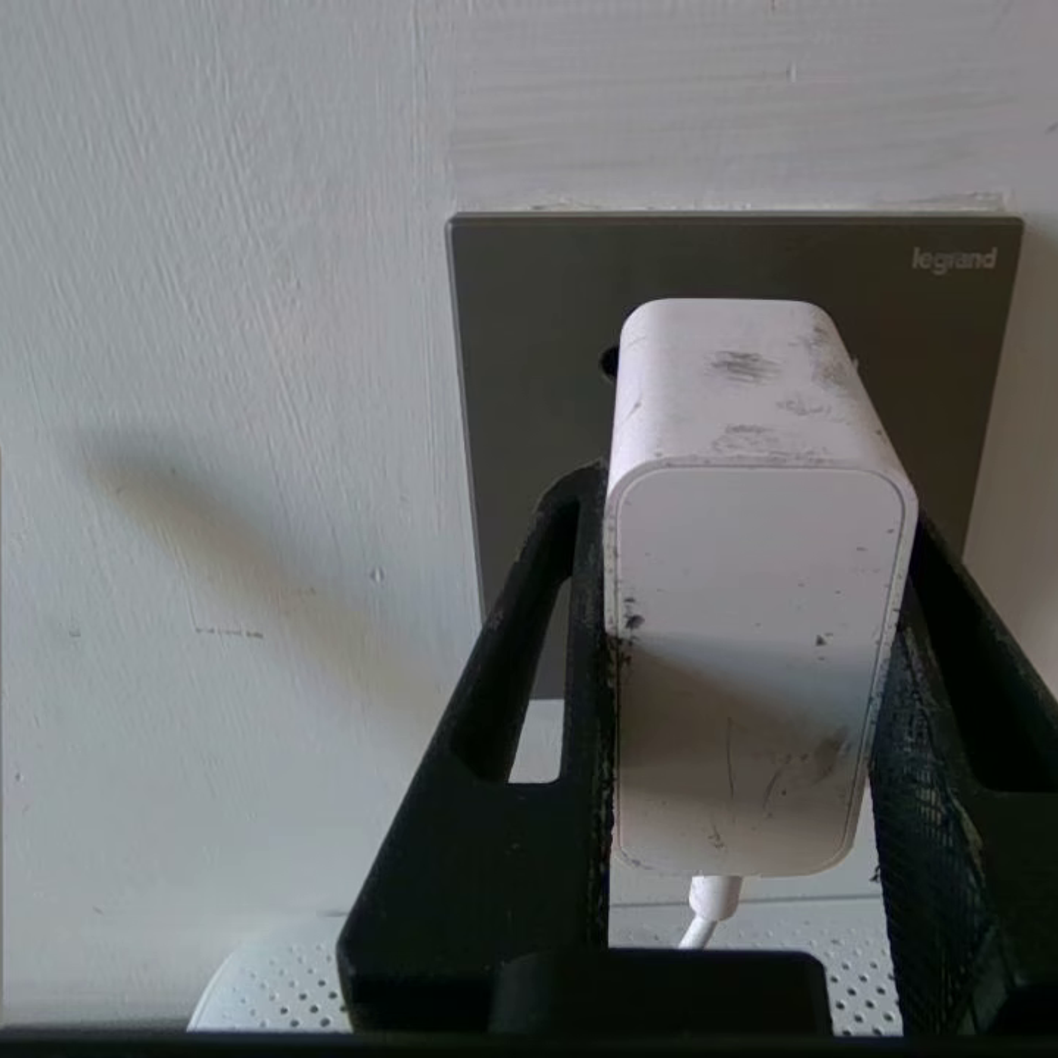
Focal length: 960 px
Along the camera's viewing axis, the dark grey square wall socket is 0.151 metres out.
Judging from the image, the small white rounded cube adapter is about 0.074 metres long.
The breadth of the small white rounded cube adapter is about 0.030 metres.
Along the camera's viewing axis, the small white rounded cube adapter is 0.097 metres out.
